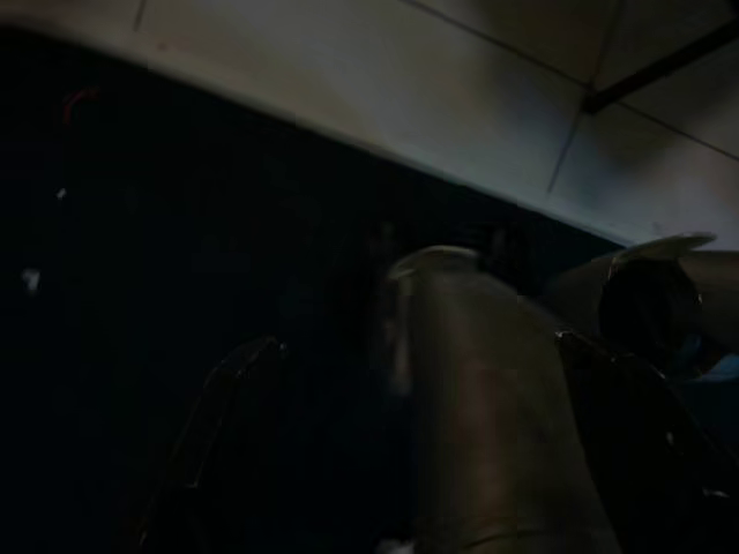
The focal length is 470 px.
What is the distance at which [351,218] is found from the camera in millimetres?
631

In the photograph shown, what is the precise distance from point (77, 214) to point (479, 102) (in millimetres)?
530

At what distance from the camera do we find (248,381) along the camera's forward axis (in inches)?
3.47

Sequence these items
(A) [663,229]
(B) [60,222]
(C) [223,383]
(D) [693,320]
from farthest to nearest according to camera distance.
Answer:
(A) [663,229], (B) [60,222], (D) [693,320], (C) [223,383]

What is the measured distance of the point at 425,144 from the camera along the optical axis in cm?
63.9

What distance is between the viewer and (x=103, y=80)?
0.534 m

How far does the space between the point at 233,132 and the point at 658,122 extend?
2.069 ft

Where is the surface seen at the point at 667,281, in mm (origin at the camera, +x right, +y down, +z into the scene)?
(213, 3, 337)

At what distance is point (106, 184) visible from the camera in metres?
0.552

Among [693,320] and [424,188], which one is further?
[424,188]

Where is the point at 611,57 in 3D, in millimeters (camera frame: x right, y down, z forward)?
(348, -320, 681)

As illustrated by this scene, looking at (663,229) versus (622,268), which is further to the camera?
(663,229)

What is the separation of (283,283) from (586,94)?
51.3 centimetres

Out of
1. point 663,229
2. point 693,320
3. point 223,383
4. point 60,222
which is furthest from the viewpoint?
point 663,229

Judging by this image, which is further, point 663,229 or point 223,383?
point 663,229

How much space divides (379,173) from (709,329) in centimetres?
42.4

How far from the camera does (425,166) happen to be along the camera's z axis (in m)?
0.644

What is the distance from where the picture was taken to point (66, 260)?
55.2 centimetres

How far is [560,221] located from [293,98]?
419 millimetres

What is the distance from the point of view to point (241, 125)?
585 mm

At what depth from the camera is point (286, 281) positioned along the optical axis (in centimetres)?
62.2

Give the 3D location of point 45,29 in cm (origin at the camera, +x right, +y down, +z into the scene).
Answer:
(-35.9, -27.1, 51.6)

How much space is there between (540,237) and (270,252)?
0.391 metres
